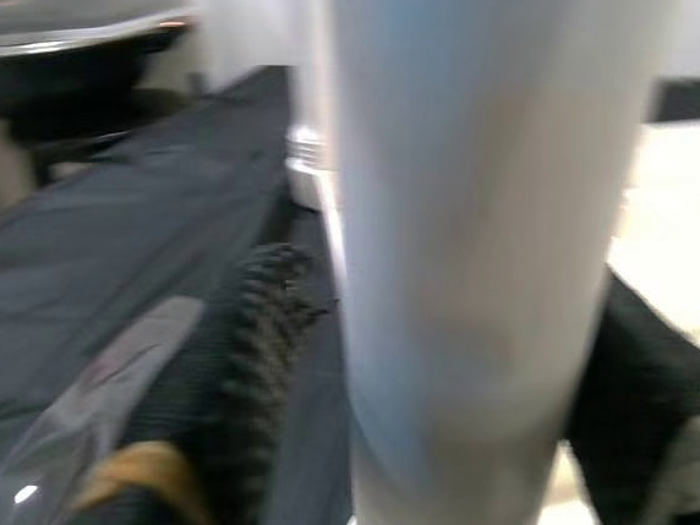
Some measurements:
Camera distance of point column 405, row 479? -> Close to 6.9 cm.
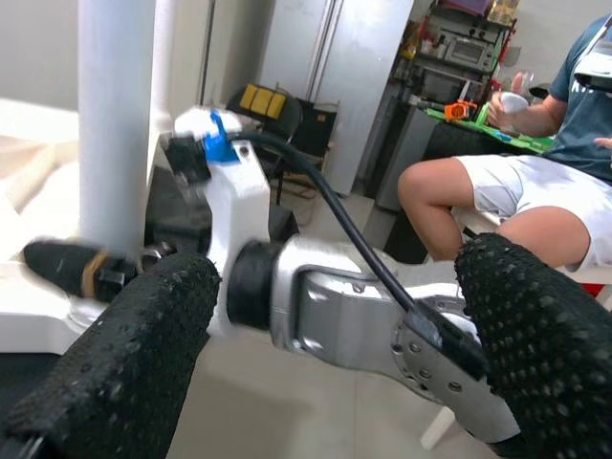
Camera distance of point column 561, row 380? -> Close to 6.4 cm.
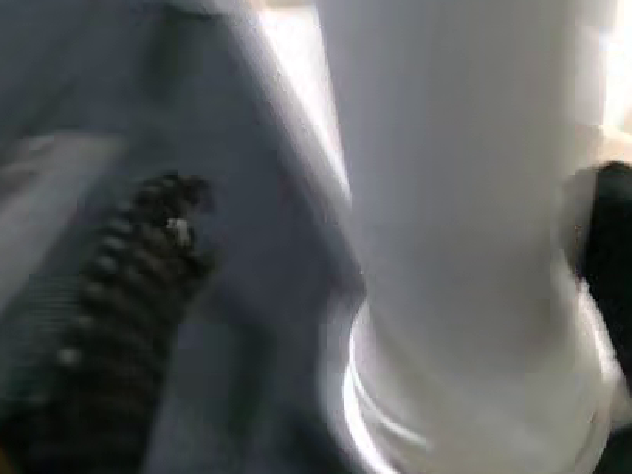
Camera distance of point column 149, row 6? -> Close to 45.8 cm.
